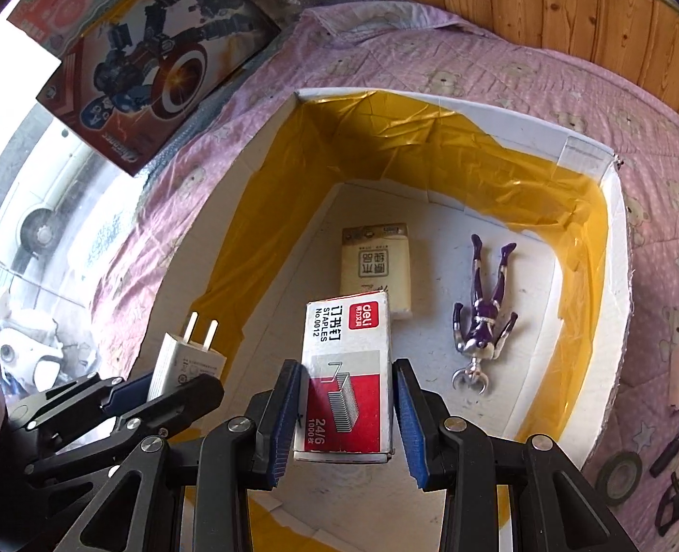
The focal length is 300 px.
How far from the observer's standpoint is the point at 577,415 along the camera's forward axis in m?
0.08

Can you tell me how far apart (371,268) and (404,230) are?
41 millimetres

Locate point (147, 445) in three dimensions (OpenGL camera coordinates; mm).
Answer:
(-55, -47, -61)

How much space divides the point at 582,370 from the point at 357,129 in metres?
0.21

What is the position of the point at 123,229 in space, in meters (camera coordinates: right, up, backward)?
(-0.368, 0.084, -0.409)

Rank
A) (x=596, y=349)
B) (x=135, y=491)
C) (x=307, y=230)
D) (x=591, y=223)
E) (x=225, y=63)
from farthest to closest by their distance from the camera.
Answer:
(x=225, y=63) > (x=307, y=230) > (x=591, y=223) > (x=596, y=349) > (x=135, y=491)

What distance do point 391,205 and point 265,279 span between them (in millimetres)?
129

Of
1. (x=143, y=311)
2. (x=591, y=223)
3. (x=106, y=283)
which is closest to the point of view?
(x=591, y=223)

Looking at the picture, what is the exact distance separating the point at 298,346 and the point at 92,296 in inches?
16.46

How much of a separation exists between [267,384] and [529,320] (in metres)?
0.22

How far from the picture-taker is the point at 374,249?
22.8 cm

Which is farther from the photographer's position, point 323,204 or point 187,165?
point 187,165

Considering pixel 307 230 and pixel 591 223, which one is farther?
pixel 307 230

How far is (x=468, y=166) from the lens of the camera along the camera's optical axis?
0.19 meters

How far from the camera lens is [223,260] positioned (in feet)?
0.66

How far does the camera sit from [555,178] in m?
0.15

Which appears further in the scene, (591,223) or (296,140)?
(296,140)

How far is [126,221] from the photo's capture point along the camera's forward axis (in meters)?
0.41

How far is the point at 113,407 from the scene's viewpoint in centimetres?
10.7

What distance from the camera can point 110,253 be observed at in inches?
15.83

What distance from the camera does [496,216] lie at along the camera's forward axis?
0.22m

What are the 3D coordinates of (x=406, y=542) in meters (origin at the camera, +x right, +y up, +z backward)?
(0.050, -0.201, -0.155)

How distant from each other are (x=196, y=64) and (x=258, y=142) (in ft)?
1.52
